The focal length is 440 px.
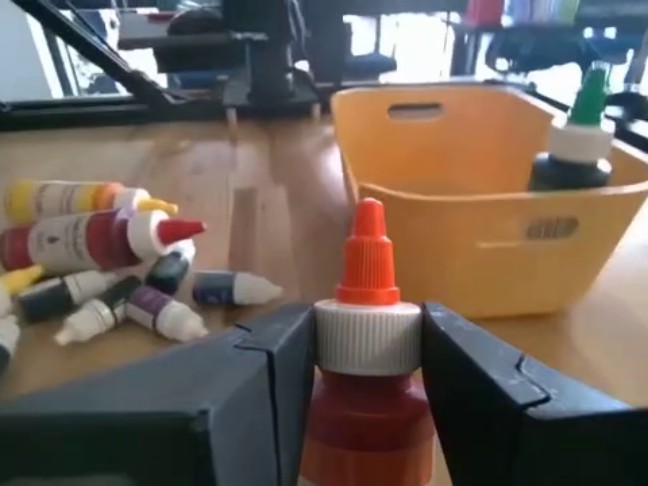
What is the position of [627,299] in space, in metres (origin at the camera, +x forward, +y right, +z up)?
(0.245, 0.172, -0.032)

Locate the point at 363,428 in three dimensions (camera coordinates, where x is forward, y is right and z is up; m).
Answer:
(0.091, 0.008, -0.039)

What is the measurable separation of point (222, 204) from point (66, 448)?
0.331 metres

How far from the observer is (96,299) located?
0.233 m

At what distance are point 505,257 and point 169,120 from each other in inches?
19.22

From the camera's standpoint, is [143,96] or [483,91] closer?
[483,91]

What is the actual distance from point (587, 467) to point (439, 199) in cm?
13.9

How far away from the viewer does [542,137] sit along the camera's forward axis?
30.8cm

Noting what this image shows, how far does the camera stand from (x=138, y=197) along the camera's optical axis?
0.308 meters

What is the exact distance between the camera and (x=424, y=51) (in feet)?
9.453

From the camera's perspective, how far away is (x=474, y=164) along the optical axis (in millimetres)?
358

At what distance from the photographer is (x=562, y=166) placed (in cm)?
20.2

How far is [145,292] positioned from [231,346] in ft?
0.589

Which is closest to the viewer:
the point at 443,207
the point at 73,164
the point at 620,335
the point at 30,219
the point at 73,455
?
the point at 73,455

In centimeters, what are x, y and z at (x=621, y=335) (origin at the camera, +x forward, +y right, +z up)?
(22.0, 15.2, -4.7)

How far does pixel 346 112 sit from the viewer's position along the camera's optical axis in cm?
34.3

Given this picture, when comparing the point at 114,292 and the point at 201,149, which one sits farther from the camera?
the point at 201,149

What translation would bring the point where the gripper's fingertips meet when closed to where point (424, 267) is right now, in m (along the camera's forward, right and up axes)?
(0.094, 0.035, 0.007)

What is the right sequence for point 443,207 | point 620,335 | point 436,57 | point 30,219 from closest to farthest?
point 443,207 < point 620,335 < point 30,219 < point 436,57

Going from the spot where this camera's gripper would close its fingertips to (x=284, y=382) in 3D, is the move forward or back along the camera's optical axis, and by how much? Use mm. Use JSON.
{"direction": "back", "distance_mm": 41}

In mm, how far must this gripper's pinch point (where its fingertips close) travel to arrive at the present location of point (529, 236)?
117

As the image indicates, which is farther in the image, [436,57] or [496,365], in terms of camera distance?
[436,57]

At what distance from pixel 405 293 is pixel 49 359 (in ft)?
0.587

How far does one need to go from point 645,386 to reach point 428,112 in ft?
0.798

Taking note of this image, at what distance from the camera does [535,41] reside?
261.3 centimetres

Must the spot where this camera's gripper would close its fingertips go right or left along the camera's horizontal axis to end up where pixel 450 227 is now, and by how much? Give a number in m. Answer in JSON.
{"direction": "right", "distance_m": 0.042}

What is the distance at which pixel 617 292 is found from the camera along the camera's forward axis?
0.250 m
